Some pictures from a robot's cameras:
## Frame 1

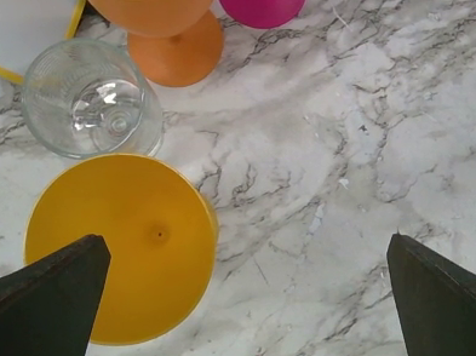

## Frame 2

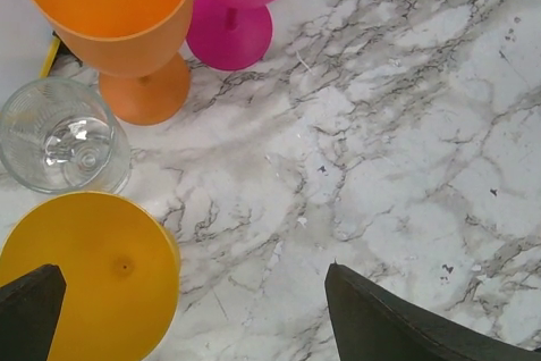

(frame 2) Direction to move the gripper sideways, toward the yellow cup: left.
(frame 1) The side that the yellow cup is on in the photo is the left.
